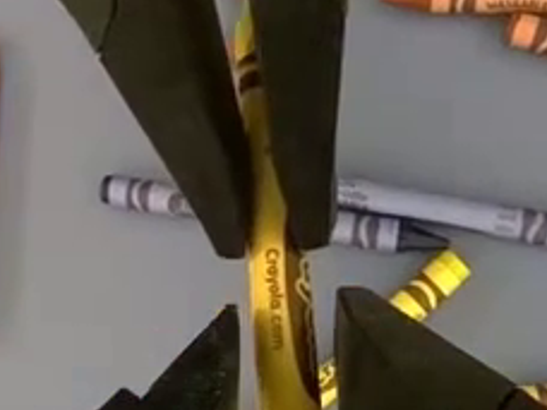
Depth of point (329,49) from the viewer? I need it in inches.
About 3.7 inches
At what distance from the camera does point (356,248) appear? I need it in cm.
About 20.5 centimetres
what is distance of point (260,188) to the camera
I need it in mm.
About 112 millimetres
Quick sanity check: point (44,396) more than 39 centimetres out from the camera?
No
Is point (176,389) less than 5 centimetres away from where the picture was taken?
No
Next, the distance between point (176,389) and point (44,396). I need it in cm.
About 14.9 centimetres
